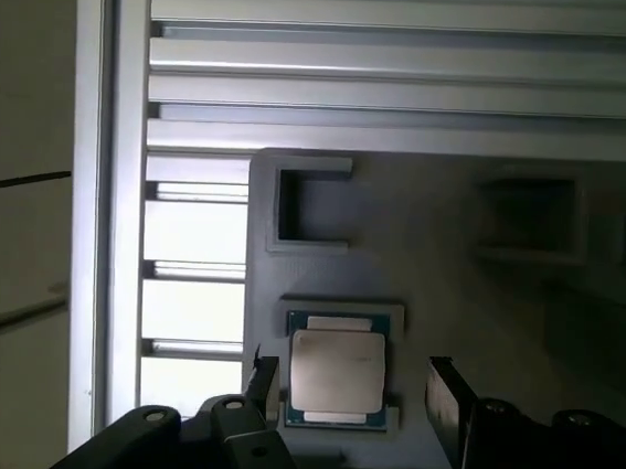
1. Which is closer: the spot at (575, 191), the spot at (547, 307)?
The spot at (575, 191).
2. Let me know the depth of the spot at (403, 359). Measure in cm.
~21.0 centimeters.
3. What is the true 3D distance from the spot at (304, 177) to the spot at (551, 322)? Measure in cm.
~13.8 centimeters.
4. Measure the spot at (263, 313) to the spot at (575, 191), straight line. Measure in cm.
~14.5 centimeters.
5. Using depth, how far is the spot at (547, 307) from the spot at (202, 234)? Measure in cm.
~17.2 centimeters.
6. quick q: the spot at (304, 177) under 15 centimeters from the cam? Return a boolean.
False
